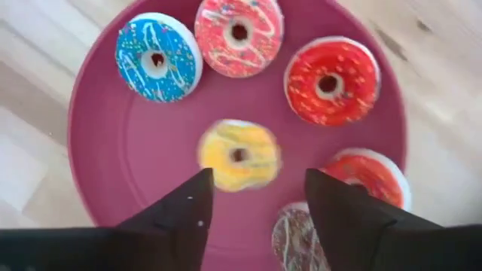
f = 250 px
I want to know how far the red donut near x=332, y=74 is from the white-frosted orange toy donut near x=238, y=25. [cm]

5.5 cm

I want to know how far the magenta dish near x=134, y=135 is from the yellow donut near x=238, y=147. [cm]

7.4 cm

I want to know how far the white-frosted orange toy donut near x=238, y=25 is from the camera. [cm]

12.8 cm

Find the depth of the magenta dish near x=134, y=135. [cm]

16.5 cm

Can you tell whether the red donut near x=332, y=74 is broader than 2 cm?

yes

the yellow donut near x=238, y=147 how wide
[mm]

47 mm

